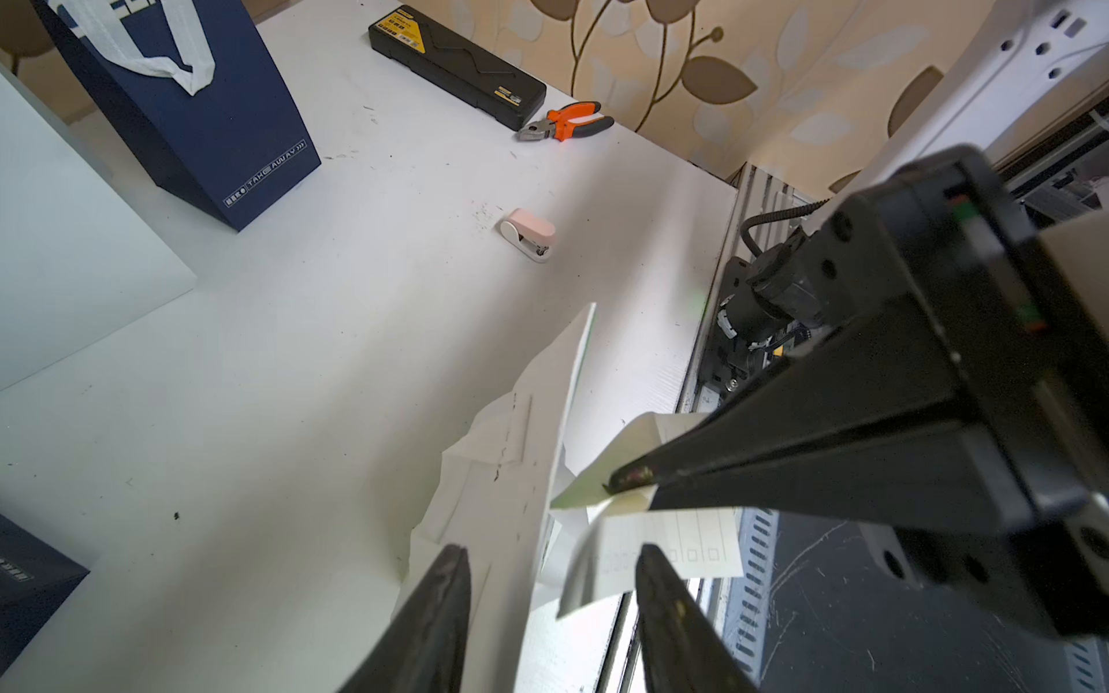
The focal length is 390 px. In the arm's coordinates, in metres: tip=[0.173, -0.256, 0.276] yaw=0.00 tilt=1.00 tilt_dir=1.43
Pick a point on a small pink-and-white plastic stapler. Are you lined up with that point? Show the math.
Small pink-and-white plastic stapler: at (528, 233)
Going straight down, the gripper lands at: (484, 575)
Gap right in the image: about 0.021 m
Gap up in the image: about 0.320 m
Image right, in the arm's axes = (cos(yaw), sin(yaw)) = (cos(0.00), sin(0.00)) = (1.000, 0.000)
Image up, in the arm's axes = (-sin(yaw), cos(yaw)) = (0.000, 1.000)
Move = gap right * image right + gap up * image up = 0.021 * (1.000, 0.000) + 0.320 * (0.000, 1.000) = (0.021, 0.320) m
Target = tip + move = (0.173, -0.256) + (0.021, 0.320) = (0.194, 0.064) m
Length of the move = sqrt(0.021^2 + 0.320^2) = 0.321 m
Lined up (within 0.02 m)? 0.321 >= 0.02, so no
